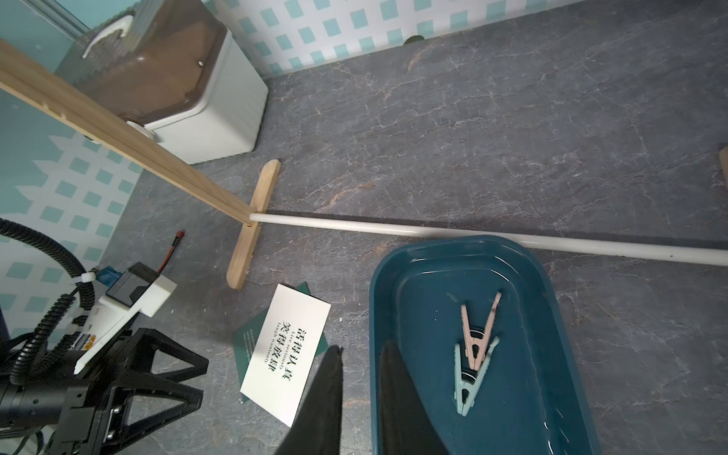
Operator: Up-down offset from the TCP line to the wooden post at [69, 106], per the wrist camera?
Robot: Shift 72 mm up to line up.
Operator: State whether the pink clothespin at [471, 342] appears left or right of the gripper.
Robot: From what I can see, right.
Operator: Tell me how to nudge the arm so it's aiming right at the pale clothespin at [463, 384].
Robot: 102 mm to the right and 168 mm down.
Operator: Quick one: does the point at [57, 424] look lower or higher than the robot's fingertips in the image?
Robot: The point at [57, 424] is lower in the image.
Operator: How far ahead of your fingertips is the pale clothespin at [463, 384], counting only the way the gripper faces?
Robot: It's 102 mm.
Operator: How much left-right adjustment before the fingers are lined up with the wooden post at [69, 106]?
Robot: Looks like 258 mm to the left.
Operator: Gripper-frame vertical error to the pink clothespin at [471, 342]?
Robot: It's 140 mm down.
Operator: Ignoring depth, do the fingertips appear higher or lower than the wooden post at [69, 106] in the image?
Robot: In the image, the fingertips appear lower than the wooden post at [69, 106].
